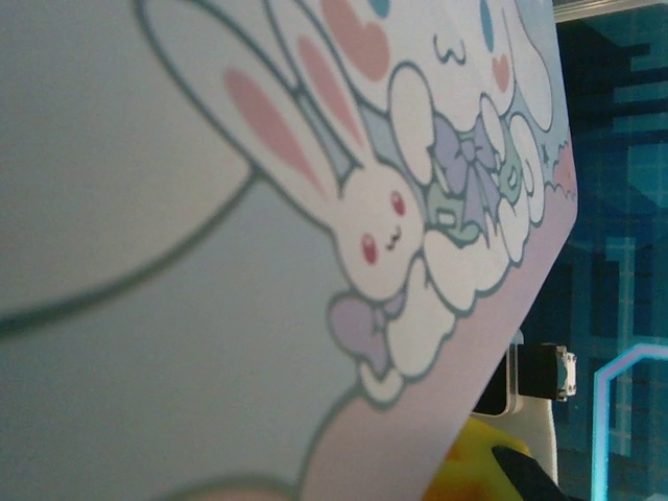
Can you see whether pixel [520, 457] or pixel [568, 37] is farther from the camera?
pixel [568, 37]
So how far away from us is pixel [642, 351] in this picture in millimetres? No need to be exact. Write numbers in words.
five hundred forty-four millimetres
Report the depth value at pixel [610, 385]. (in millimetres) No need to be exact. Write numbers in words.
five hundred fifty-seven millimetres
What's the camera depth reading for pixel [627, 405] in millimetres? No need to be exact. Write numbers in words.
five hundred forty-seven millimetres
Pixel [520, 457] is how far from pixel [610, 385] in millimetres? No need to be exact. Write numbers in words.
six hundred thirty-two millimetres
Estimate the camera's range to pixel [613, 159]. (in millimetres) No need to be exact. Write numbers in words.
five hundred seventy-three millimetres
